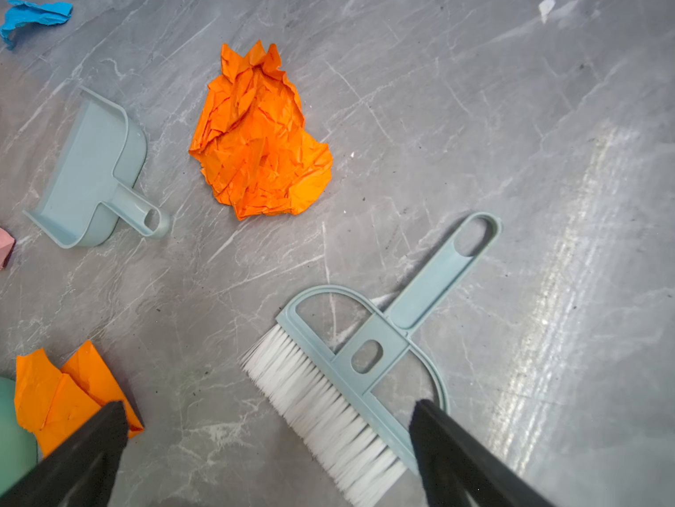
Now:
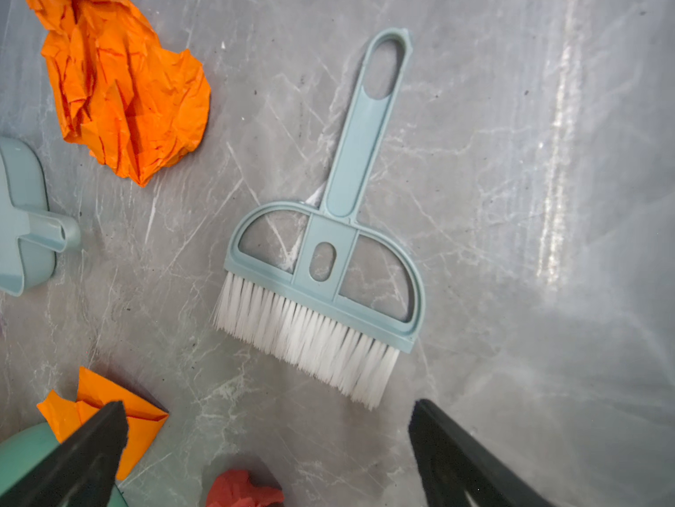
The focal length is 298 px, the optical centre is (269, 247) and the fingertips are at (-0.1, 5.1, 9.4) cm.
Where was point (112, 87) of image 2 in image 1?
[259, 139]
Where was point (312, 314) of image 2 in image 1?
[338, 397]
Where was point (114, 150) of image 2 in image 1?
[227, 180]
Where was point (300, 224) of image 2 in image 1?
[357, 315]
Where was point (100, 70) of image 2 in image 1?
[248, 120]
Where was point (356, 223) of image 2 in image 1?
[410, 339]
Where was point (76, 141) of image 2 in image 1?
[194, 156]
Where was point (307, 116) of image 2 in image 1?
[398, 237]
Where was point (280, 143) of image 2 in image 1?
[368, 245]
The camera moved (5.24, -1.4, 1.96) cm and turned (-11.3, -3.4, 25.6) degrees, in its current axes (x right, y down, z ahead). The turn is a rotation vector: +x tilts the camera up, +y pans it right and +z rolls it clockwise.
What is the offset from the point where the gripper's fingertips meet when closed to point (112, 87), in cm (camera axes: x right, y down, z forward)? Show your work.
Same point in image 1: (259, 139)
Lens distortion: small
Corrected for the turn = (259, 139) rotated by (11.3, 3.4, -25.6) degrees = (213, 82)
Parallax in x = 213 - 112 = 101 px
Pixels from centre = 213 - 269 = -56 px
Depth = (focal length * move right - pixels from centre * move ahead) / parallax = (298 * 5.24 - (-56) * 1.96) / 101 = (1561.52 - (-109.76)) / 101 = 1671.28 / 101 = 16.5 cm
Right of the camera ~ -8.7 cm
Down from the camera ~ -8.3 cm
From the fingertips = (right, down, depth) - fingertips = (-8.7, -8.3, 16.5) - (-0.1, 5.1, 9.4) = (-8.6, -13.4, 7.1) cm
Between the fingers? no
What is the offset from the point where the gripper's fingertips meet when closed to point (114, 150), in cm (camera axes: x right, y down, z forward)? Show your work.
Same point in image 1: (227, 180)
Lens distortion: small
Corrected for the turn = (227, 180) rotated by (11.3, 3.4, -25.6) degrees = (203, 140)
Parallax in x = 203 - 114 = 89 px
Pixels from centre = 203 - 269 = -66 px
Depth = (focal length * move right - pixels from centre * move ahead) / parallax = (298 * 5.24 - (-66) * 1.96) / 89 = (1561.52 - (-129.36)) / 89 = 1690.88 / 89 = 19.0 cm
Right of the camera ~ -9.9 cm
Down from the camera ~ -5.8 cm
From the fingertips = (right, down, depth) - fingertips = (-9.9, -5.8, 19.0) - (-0.1, 5.1, 9.4) = (-9.8, -10.9, 9.6) cm
Between the fingers? no
